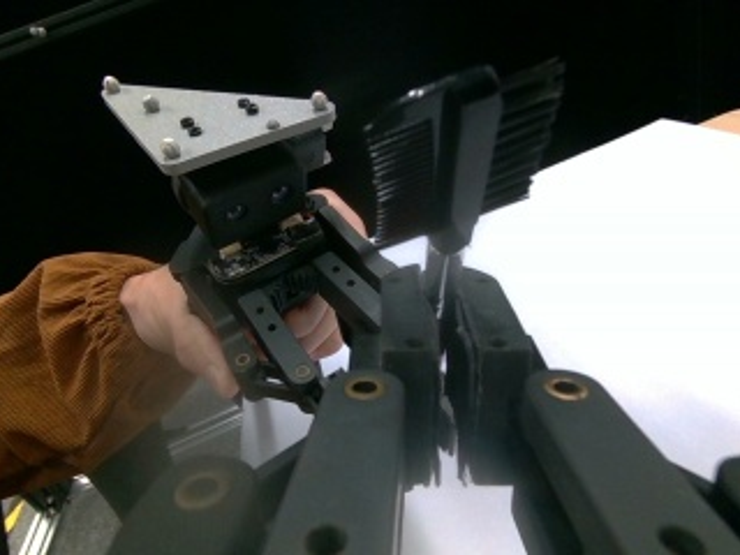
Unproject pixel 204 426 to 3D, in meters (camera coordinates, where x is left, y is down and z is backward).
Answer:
(0.474, 0.429, -1.461)

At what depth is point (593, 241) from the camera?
403 millimetres

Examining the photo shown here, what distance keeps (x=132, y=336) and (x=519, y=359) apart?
0.26 metres

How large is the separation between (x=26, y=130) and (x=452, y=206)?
0.94 meters

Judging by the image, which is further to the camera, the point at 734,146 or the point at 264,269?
the point at 734,146

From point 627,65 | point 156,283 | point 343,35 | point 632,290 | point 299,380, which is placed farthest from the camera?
point 627,65

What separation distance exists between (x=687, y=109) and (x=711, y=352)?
2.719ft

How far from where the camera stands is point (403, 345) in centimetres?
7.7

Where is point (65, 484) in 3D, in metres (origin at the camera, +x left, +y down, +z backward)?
(0.844, 0.576, -1.421)

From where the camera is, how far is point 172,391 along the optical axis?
1.041 ft

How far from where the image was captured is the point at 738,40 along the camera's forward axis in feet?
2.88

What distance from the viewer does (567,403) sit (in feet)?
0.21

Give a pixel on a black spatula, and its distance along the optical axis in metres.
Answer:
[465, 139], 0.073 metres

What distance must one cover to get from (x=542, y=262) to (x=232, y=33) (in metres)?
0.61

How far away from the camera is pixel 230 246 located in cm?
21.3

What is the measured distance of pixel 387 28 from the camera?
751 millimetres

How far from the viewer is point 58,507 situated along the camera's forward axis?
1.37 meters

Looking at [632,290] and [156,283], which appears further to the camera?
[632,290]
